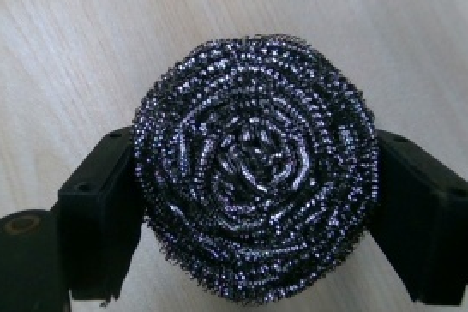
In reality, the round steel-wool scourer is 4.7 centimetres wide.
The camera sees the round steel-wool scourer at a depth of 6.7 centimetres.
